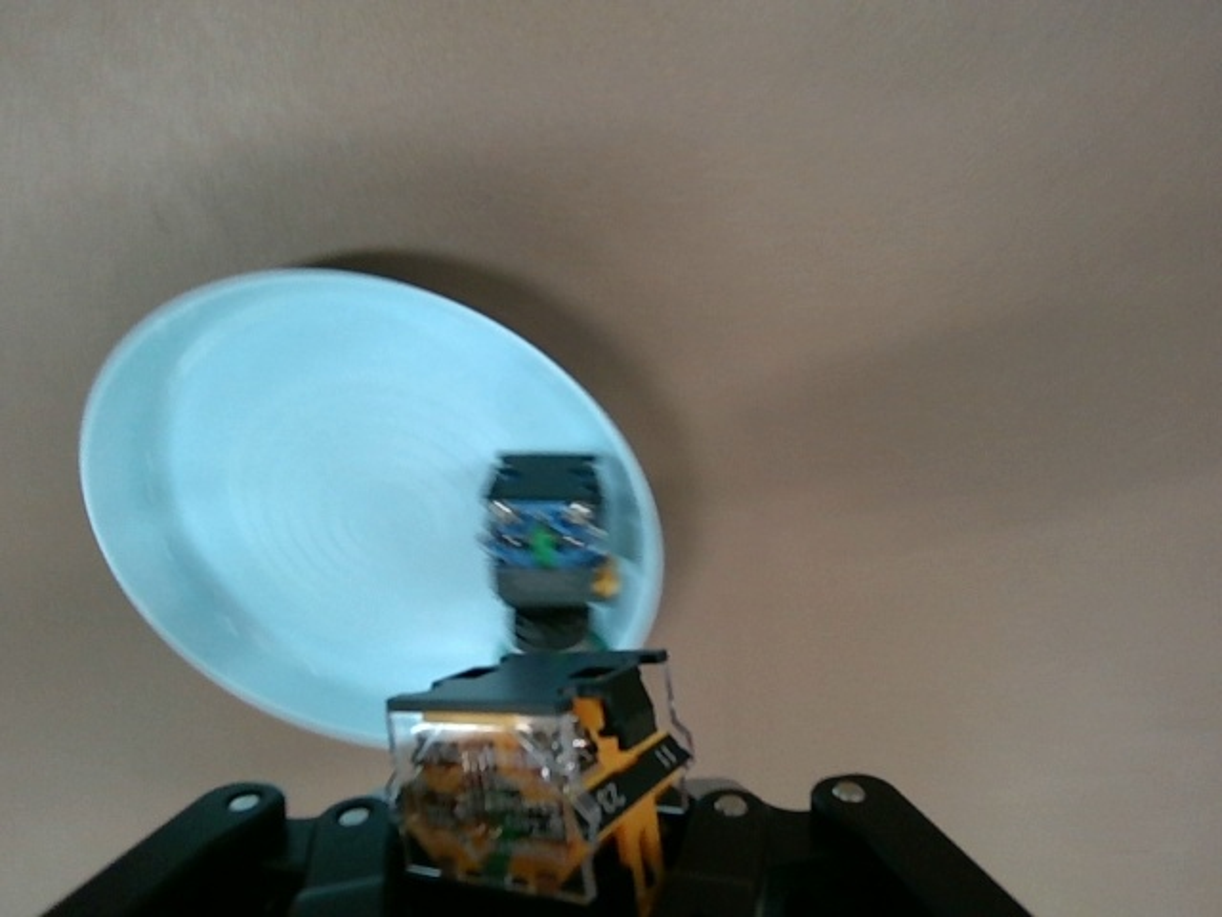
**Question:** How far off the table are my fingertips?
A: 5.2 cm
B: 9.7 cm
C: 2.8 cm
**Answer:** B

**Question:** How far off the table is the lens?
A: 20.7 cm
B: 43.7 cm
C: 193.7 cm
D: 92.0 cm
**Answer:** A

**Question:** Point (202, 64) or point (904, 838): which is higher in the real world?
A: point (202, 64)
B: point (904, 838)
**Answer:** B

